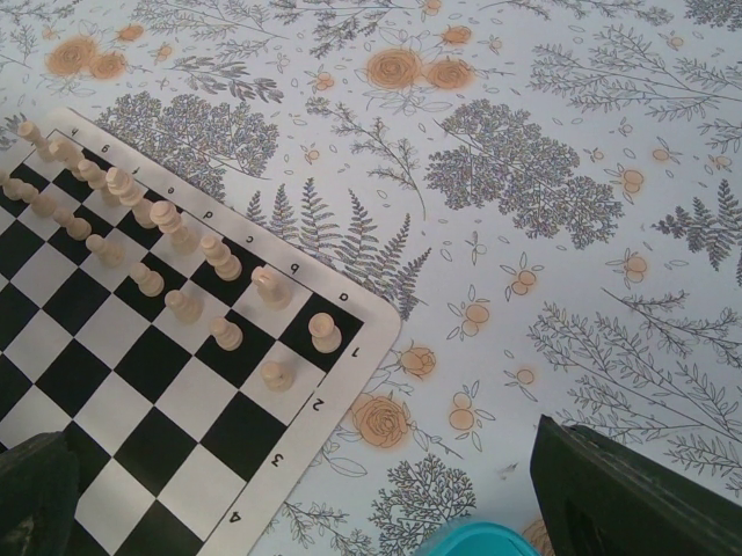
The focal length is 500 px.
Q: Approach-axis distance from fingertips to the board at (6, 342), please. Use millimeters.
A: 204 mm
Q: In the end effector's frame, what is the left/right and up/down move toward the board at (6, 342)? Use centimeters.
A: Left by 20.6 cm and down by 10.6 cm
